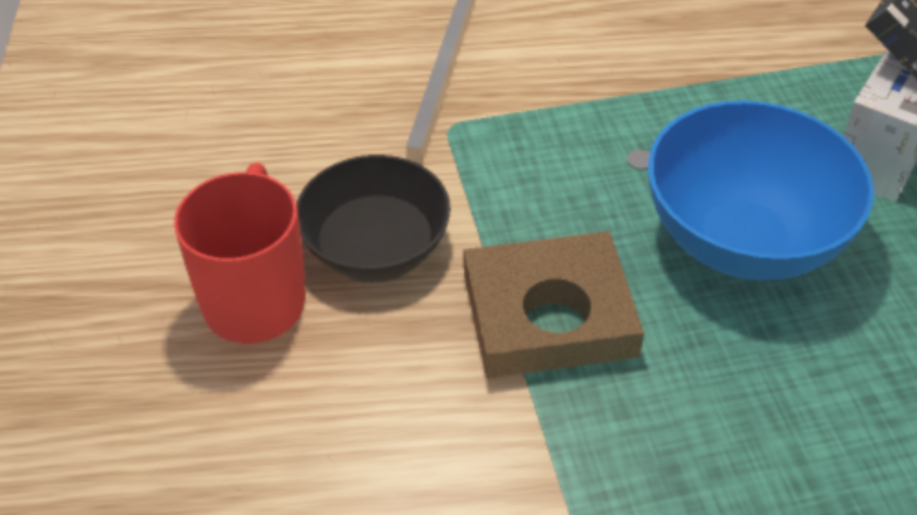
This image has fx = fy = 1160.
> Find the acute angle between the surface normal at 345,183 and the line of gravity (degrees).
65°
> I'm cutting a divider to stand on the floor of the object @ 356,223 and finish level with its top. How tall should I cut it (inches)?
1.0 inches
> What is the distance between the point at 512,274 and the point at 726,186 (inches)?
7.0 inches
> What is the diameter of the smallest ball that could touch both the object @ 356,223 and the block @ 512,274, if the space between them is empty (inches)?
0.6 inches
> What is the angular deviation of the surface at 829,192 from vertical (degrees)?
32°
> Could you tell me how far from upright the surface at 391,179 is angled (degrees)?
25°
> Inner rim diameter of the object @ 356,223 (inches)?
3.8 inches
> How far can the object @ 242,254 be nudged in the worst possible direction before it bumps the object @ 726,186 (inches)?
8.7 inches
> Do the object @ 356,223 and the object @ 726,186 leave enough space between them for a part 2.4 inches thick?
yes
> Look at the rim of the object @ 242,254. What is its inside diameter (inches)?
2.7 inches
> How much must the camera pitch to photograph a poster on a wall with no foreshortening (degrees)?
49°
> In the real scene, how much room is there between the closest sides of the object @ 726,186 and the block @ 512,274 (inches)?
1.3 inches
